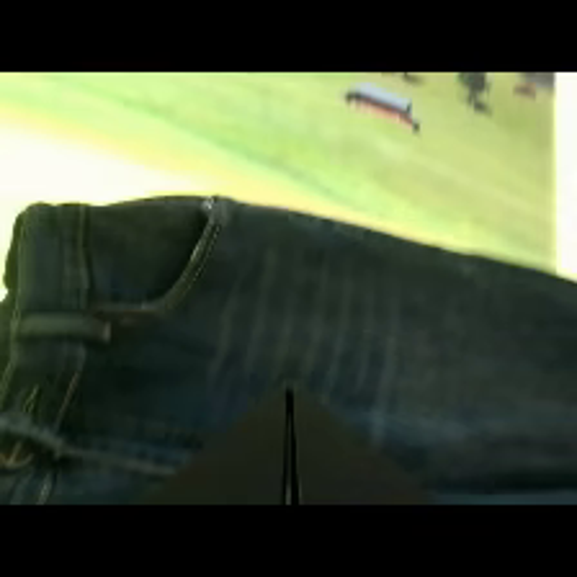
Operator: which is nearer, the surface at (426, 261) or the surface at (83, 475)
Robot: the surface at (83, 475)
Operator: Work out how far the surface at (99, 400) is from the camera's viewpoint.
Robot: 37.7 cm
Operator: Taking depth into account, what's the distance between the surface at (426, 261) and the surface at (287, 256)?
Robot: 12.2 cm
Operator: Say whether the surface at (24, 320) is located less than 20 cm from the camera that shot this. Reply YES or NO.
Robot: NO
Operator: distance from camera to the surface at (287, 256)?
Robot: 46.2 cm
